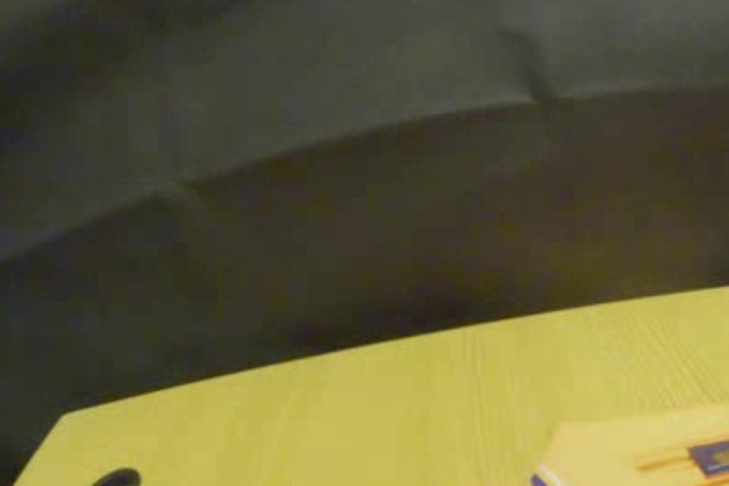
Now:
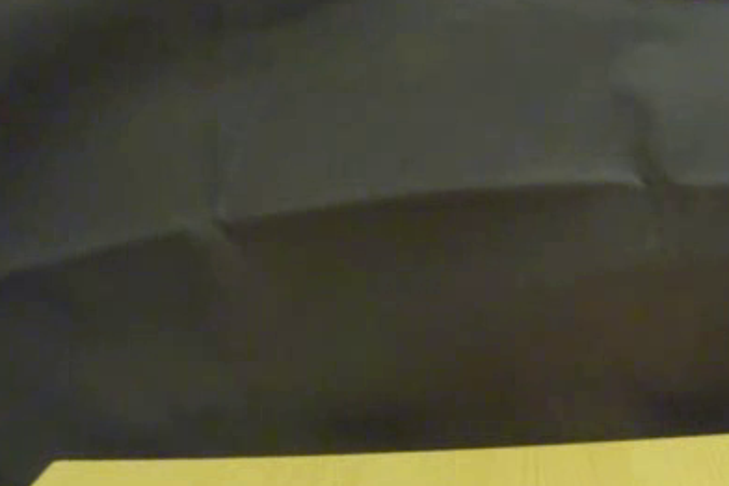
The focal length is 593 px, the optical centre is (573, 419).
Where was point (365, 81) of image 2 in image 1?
[291, 51]
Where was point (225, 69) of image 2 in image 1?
[172, 58]
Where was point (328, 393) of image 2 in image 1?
[294, 314]
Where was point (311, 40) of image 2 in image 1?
[242, 24]
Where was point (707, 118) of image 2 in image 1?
[582, 43]
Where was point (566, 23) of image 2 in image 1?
out of view
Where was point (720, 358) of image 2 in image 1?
[625, 242]
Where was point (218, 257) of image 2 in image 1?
[186, 213]
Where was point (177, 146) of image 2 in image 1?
[139, 126]
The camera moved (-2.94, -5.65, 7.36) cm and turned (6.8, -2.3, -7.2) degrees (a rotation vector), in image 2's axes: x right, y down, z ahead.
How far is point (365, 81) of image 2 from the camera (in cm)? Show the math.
In image 1: (291, 51)
Lens distortion: too large to triangulate
Depth by eye ≈ 33.2 cm
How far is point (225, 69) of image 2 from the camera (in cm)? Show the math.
In image 1: (172, 58)
Lens distortion: too large to triangulate
Depth by eye ≈ 30.7 cm
